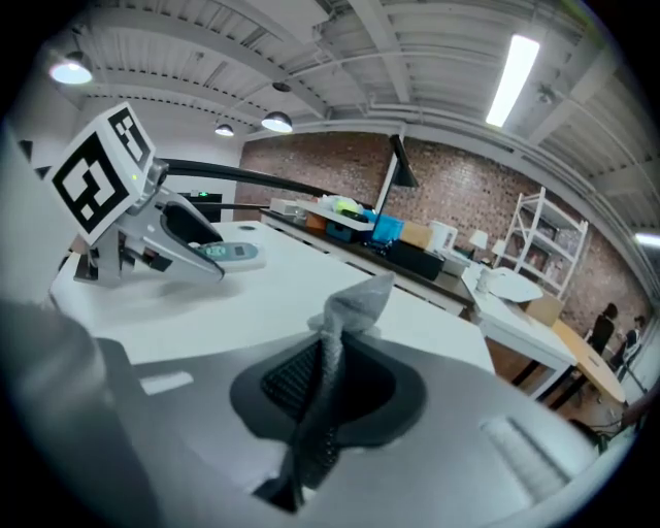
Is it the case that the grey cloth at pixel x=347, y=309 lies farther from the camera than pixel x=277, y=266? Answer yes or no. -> No
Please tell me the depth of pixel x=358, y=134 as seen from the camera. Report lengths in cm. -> 256.8 centimeters
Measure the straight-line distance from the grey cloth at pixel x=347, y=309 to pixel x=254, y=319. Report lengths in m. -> 0.134 meters
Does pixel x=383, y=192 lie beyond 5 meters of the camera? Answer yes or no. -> No
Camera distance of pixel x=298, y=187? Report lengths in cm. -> 119.8 centimeters
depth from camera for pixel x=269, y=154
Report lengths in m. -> 3.952 meters
